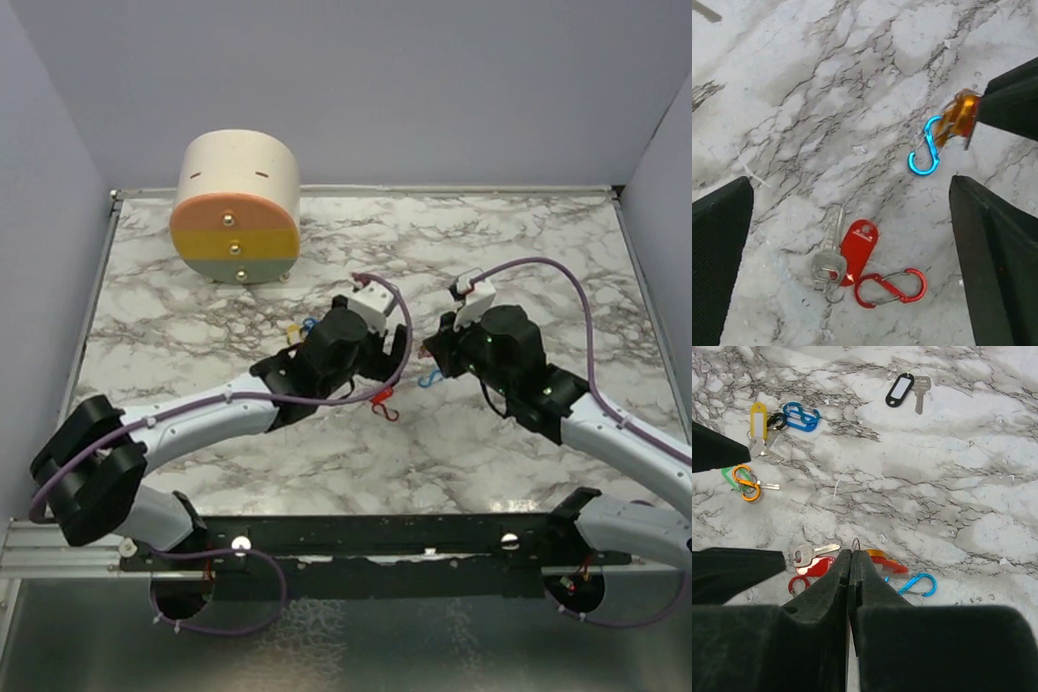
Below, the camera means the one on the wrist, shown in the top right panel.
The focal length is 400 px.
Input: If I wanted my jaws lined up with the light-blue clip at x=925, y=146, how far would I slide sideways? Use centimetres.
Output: right 5 cm
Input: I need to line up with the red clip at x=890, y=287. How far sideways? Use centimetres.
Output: right 2 cm
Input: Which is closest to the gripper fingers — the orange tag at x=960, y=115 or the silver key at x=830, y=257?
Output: the orange tag
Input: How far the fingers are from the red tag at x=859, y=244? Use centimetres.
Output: 15 cm
